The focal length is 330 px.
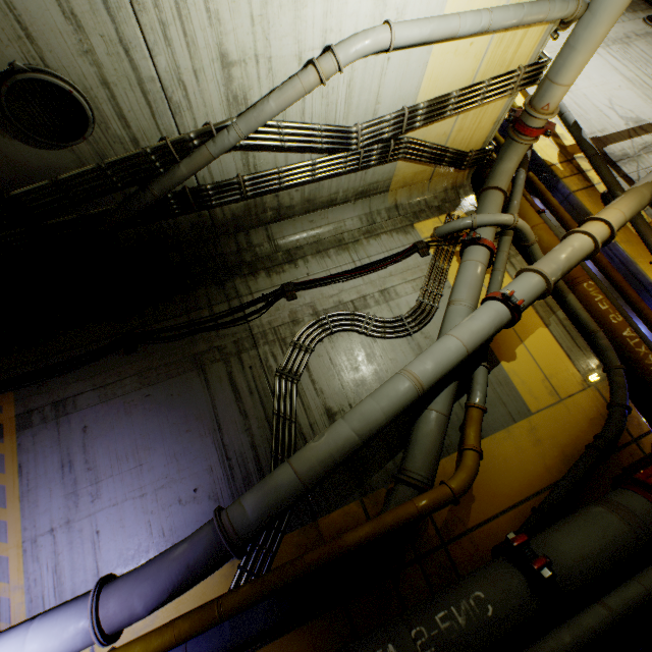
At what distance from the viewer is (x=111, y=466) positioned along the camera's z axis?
16.5 feet

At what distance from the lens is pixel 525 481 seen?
209 inches

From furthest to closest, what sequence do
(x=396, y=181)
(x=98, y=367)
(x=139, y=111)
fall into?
(x=396, y=181) → (x=98, y=367) → (x=139, y=111)

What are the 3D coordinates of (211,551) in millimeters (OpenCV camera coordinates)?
(-1292, 2543, 3674)

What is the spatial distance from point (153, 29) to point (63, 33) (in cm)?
81

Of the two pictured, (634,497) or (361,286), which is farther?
(361,286)

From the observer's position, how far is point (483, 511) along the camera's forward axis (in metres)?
5.10

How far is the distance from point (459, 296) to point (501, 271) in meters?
1.39

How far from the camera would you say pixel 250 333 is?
6043mm

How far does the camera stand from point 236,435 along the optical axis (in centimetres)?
532

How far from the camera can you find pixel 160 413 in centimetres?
539

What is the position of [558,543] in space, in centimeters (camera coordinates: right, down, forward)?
(285, 266, 399)

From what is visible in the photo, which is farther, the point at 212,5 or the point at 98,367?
the point at 98,367

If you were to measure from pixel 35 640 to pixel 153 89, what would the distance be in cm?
603

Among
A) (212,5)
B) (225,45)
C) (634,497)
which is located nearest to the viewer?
(212,5)

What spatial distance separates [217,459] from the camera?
5.16 metres

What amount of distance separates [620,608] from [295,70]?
23.3ft

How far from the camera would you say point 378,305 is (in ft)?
21.2

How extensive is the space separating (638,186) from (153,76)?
28.6 feet

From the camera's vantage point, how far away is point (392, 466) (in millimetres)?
5285

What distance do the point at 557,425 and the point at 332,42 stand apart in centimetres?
684

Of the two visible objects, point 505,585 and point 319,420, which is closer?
point 505,585

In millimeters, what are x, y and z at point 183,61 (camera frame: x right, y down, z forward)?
(-1611, -2997, 3695)
